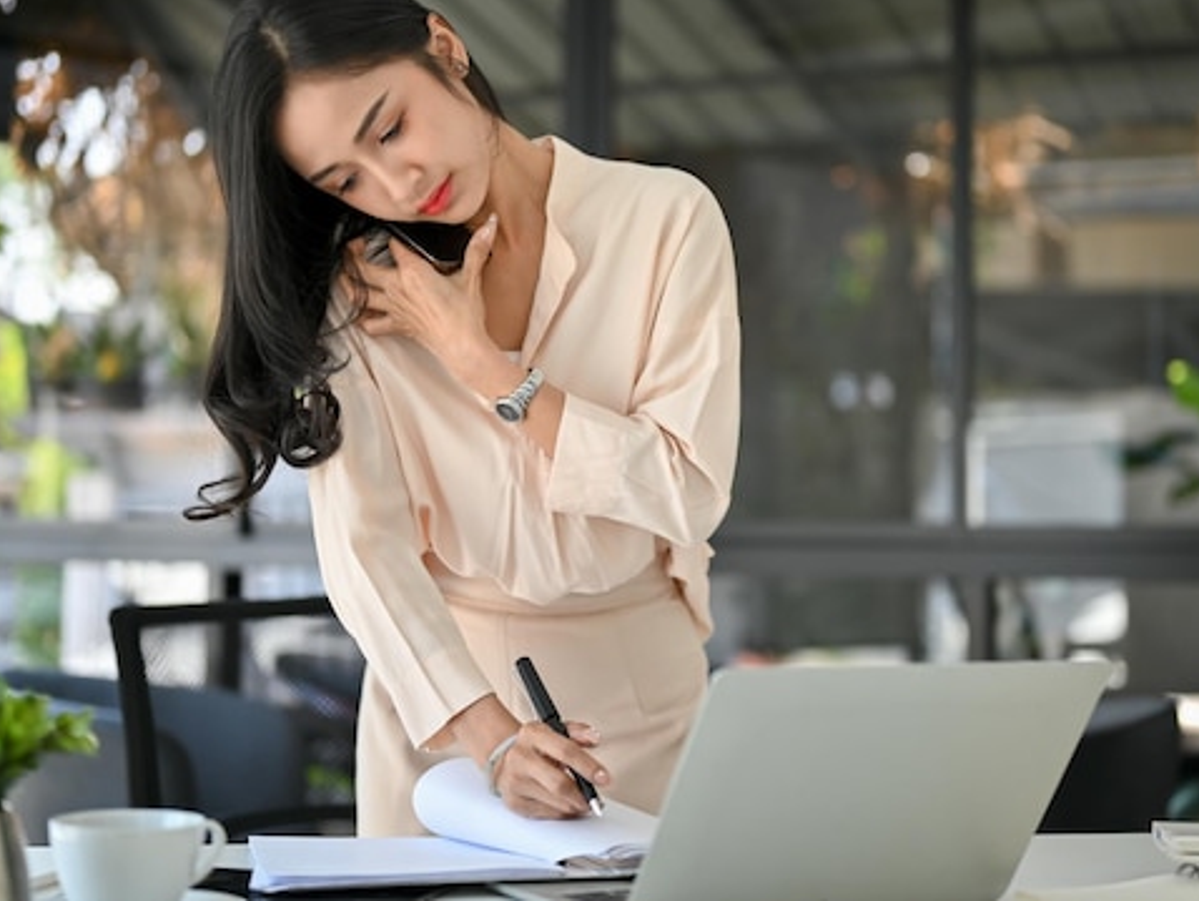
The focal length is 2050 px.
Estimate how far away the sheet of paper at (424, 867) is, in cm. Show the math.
Endpoints: (249, 864), (558, 865)
Actual span ≈ 22.3 cm
Span in the image = sqrt((558 - 249)^2 + (865 - 864)^2) = 309 px
Distance = focal length * actual span / span in the image = 2050 * 22.3 / 309 = 147.9 cm
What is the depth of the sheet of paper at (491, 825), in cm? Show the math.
Endpoints: (414, 786), (644, 853)
Actual span ≈ 18.7 cm
Span in the image = sqrt((644 - 414)^2 + (853 - 786)^2) = 240 px
Distance = focal length * actual span / span in the image = 2050 * 18.7 / 240 = 159.7 cm
